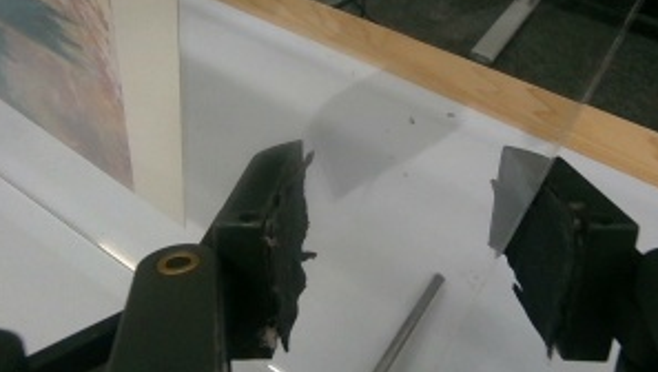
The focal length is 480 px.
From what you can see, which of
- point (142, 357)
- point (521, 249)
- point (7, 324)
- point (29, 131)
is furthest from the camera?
point (29, 131)

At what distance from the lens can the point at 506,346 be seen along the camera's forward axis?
189 millimetres

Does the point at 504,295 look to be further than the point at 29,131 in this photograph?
No

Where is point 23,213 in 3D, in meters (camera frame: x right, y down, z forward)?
(-0.135, 0.012, 0.221)

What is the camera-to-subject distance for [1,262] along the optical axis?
0.675ft

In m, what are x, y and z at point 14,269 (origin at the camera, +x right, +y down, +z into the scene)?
(-0.128, 0.033, 0.204)

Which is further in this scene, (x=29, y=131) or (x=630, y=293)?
(x=29, y=131)

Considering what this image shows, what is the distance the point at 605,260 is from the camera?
0.233 feet

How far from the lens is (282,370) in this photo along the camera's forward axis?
18.2 centimetres

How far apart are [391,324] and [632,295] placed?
0.13 meters

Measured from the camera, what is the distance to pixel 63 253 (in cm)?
20.9

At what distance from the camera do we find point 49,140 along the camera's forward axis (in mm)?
249

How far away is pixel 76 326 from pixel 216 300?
15.4 cm

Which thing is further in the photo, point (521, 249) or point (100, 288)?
point (100, 288)

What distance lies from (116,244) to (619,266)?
0.20m

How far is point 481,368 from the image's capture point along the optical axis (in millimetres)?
184

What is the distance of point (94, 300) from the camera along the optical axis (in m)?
0.20

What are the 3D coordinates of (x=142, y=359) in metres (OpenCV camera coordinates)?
(-0.021, 0.019, 0.055)

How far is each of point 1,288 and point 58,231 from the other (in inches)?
1.17

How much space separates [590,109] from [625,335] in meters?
0.28

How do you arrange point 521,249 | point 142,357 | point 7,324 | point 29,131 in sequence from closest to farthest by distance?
point 142,357
point 521,249
point 7,324
point 29,131

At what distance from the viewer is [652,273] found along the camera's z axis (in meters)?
0.06

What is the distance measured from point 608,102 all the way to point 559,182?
139.6 cm
